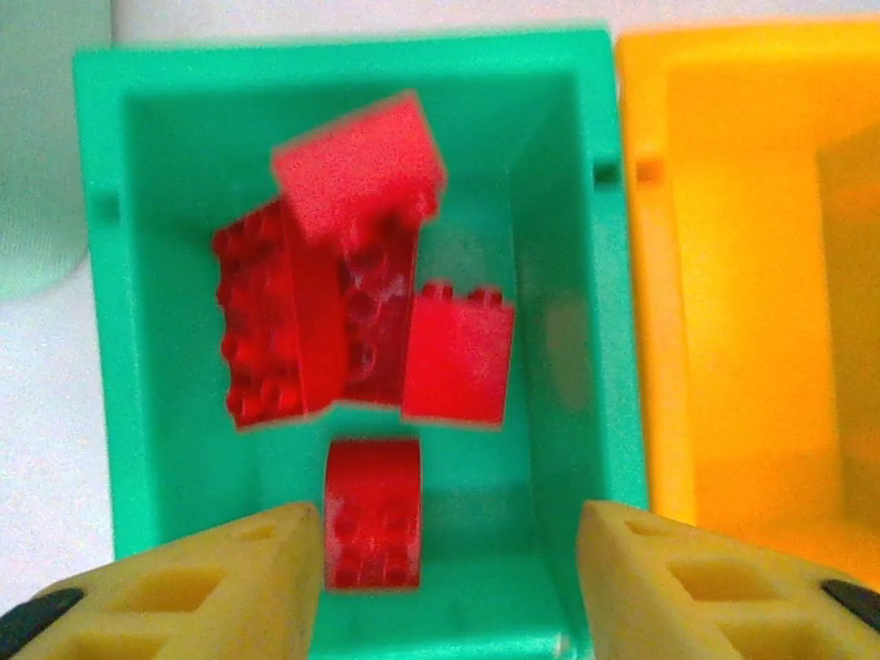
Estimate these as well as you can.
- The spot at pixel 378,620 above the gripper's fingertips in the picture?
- No.
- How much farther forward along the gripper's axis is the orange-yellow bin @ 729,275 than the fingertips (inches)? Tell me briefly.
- 4.9 inches from the fingertips.
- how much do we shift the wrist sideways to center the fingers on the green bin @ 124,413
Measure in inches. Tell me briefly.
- 2.8 inches to the left, approximately.
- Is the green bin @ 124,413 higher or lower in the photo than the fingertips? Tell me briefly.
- In the photo, the green bin @ 124,413 appears higher than the fingertips.
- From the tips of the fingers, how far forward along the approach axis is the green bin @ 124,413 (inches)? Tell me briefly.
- Close to 1.1 inches.
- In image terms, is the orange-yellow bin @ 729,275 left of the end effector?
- no
